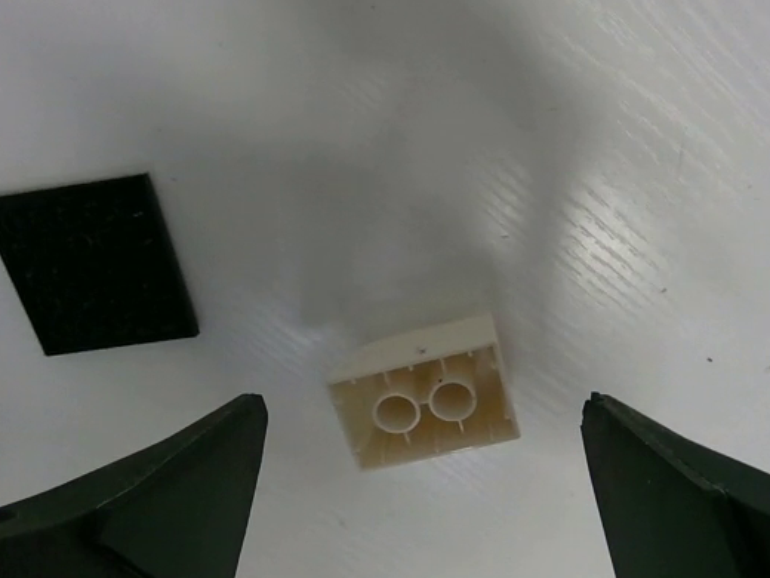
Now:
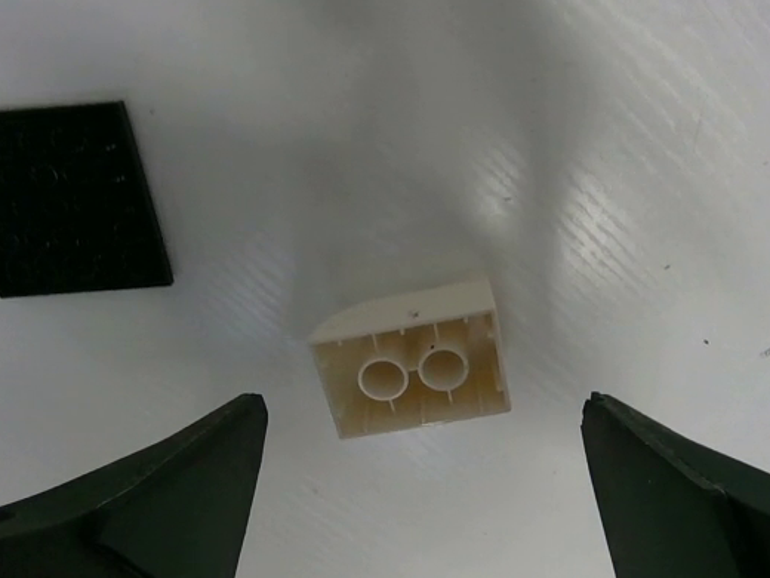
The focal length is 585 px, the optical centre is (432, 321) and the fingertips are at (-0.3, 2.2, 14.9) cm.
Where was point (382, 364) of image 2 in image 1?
[394, 399]
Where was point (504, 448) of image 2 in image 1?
[519, 473]
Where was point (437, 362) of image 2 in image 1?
[446, 394]
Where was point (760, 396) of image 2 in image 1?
[769, 409]
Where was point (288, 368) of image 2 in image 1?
[308, 408]
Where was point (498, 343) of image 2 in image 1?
[502, 373]
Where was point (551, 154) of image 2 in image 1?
[543, 193]
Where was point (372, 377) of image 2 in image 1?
[386, 411]
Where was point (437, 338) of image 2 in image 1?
[444, 372]
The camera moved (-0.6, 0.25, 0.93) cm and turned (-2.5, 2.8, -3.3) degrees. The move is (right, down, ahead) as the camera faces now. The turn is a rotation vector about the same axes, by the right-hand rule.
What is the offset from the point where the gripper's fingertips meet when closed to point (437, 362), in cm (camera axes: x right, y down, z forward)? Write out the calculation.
Same point in image 1: (446, 394)
Lens distortion: small
Without the rotation = (446, 394) rotated by (2.5, -2.8, 3.3) degrees = (414, 368)
Shift in x = 414 − 437 = -23 px
Pixels from centre = 414 − 432 = -18 px
Depth = (focal length × move right − pixels from centre × move ahead) ÷ shift = (585 × (-0.6) − (-18) × 0.93) ÷ (-23) = (-351 − (-16.74)) ÷ (-23) = -334.26 ÷ (-23) = 14.5 cm
Right of the camera = (x − centre x) × depth ÷ focal length = (437 − 432) × 14.5 ÷ 585 = 0.1 cm
Down from the camera = (y − centre y) × depth ÷ focal length = (362 − 321) × 14.5 ÷ 585 = 1.0 cm
From the fingertips = (right, down, depth) − fingertips = (0.1, 1.0, 14.5) − (-0.3, 2.2, 14.9) = (0.4, -1.2, -0.4) cm
Is that point where the fingertips would close? maybe
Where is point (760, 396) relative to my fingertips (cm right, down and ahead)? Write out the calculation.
Same point in image 1: (769, 409)
Lens distortion: small
Without the rotation = (769, 409) rotated by (2.5, -2.8, 3.3) degrees = (725, 399)
Shift in x = 725 − 760 = -35 px
Pixels from centre = 725 − 432 = 293 px
Depth = (focal length × move right − pixels from centre × move ahead) ÷ shift = (585 × (-0.6) − 293 × 0.93) ÷ (-35) = (-351 − 272.49) ÷ (-35) = -623.49 ÷ (-35) = 17.8 cm
Right of the camera = (x − centre x) × depth ÷ focal length = (760 − 432) × 17.8 ÷ 585 = 10.0 cm
Down from the camera = (y − centre y) × depth ÷ focal length = (396 − 321) × 17.8 ÷ 585 = 2.3 cm
From the fingertips = (right, down, depth) − fingertips = (10.0, 2.3, 17.8) − (-0.3, 2.2, 14.9) = (10.3, 0.1, 2.9) cm
Is that point where the fingertips would close? no
